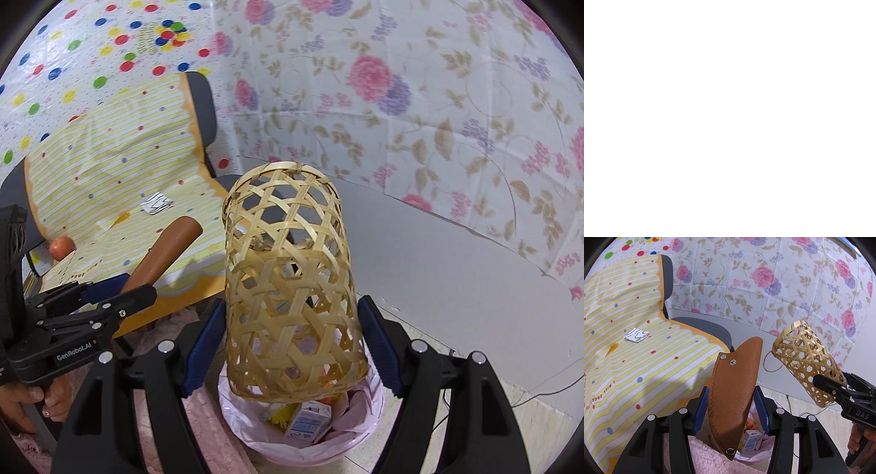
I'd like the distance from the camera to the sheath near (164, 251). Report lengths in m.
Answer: approx. 0.166 m
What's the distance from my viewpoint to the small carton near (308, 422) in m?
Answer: approx. 0.354 m
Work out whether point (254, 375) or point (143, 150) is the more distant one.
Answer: point (143, 150)
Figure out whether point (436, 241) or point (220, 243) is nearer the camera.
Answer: point (220, 243)
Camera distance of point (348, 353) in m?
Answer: approx. 0.091 m
